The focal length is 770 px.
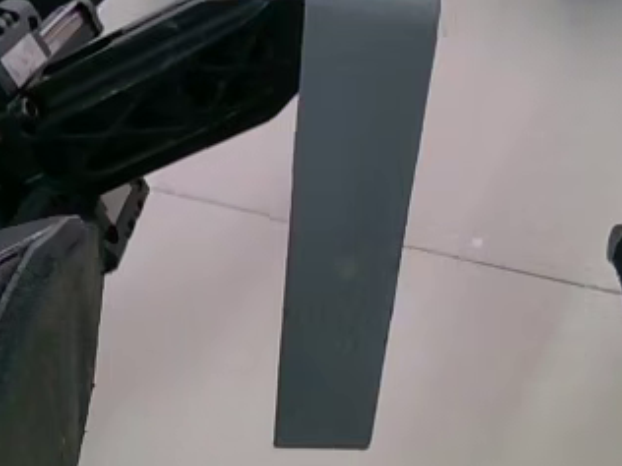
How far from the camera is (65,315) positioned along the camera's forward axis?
8.4 cm

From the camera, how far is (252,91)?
15.3cm

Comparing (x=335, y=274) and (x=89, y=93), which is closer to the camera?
(x=335, y=274)

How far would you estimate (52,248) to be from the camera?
3.30 inches

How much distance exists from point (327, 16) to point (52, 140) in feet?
0.283

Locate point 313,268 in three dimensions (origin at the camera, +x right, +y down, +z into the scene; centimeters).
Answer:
(0.0, 0.5, 10.2)

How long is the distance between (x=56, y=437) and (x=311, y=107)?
0.151 feet

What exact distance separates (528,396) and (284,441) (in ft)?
0.557

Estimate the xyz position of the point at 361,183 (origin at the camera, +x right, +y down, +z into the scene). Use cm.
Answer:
(0.6, -0.6, 9.6)

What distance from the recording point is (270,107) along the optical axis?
6.11 inches

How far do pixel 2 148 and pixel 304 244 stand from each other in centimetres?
8.7

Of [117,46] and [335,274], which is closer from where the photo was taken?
[335,274]

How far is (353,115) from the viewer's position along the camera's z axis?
9.2cm

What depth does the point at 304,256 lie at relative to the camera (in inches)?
3.95

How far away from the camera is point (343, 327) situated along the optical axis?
110mm

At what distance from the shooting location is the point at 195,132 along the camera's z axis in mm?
157

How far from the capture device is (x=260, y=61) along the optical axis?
0.150m

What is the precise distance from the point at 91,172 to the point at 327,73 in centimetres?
8.6

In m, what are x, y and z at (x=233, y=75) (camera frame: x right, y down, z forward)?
(-0.015, -0.031, 0.151)
